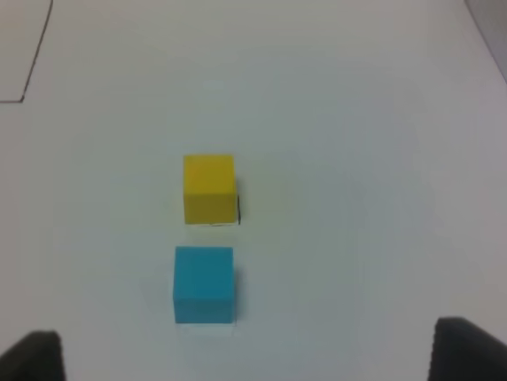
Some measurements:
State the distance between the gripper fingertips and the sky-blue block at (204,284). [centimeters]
It measures 14.7 centimeters.
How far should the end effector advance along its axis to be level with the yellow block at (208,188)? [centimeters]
Roughly 18.2 centimeters ahead of the tips.
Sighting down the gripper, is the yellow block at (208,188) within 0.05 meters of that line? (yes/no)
yes
